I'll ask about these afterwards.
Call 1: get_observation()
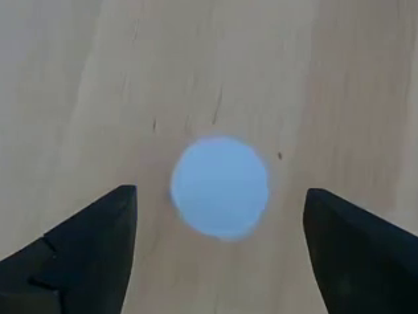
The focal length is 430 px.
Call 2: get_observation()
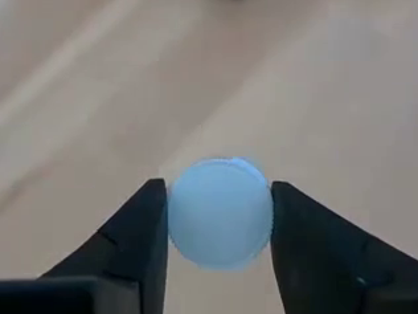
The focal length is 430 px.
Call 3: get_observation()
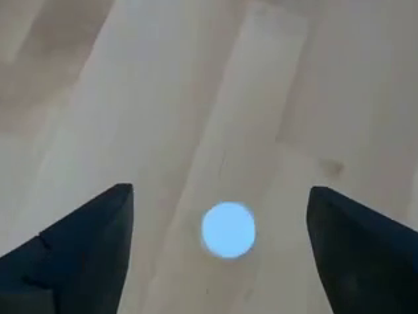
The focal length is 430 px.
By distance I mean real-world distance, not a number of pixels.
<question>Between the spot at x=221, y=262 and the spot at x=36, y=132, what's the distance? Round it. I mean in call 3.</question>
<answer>6 inches</answer>
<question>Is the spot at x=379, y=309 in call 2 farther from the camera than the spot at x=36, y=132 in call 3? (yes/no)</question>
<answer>no</answer>
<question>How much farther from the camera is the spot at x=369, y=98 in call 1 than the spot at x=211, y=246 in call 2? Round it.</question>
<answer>3 inches</answer>
